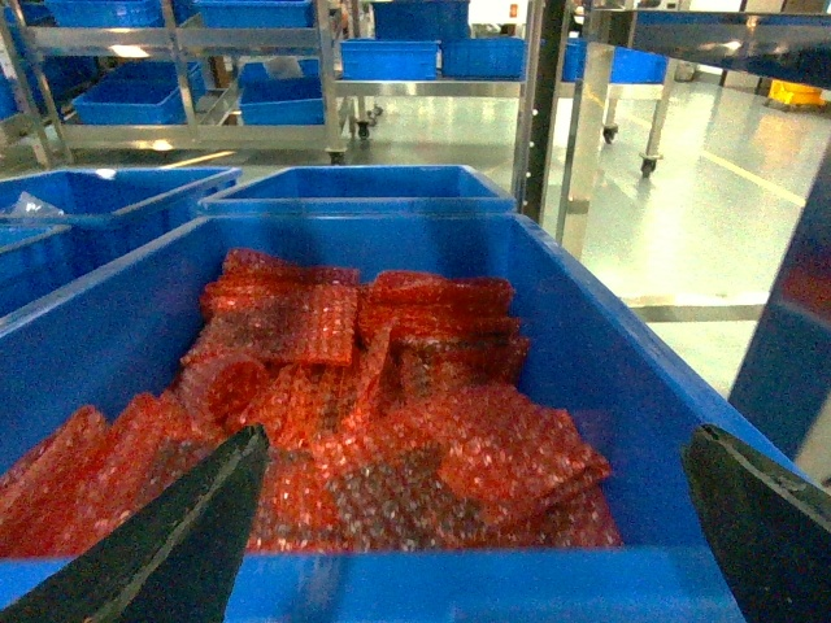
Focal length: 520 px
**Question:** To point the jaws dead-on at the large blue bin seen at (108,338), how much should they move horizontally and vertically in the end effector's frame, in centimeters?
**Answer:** left: 22.3 centimeters; down: 11.3 centimeters

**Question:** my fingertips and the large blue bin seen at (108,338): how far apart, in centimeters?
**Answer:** 33.0 centimeters

